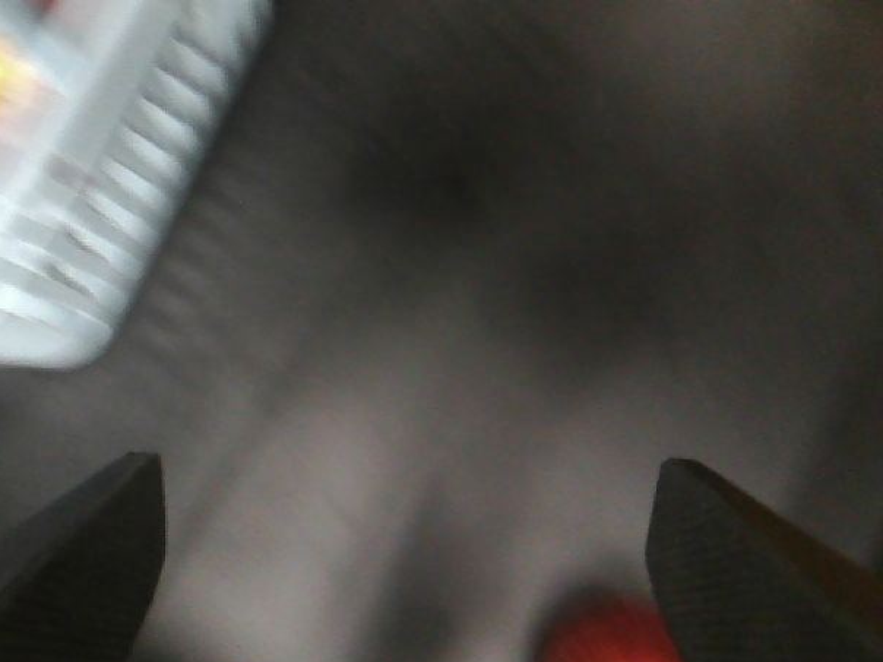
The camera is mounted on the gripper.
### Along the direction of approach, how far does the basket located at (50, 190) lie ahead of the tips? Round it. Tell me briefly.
13 cm.

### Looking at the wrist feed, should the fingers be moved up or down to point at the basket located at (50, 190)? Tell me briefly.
Needs to go up.

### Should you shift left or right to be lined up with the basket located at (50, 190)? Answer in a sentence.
It's left for the basket located at (50, 190).

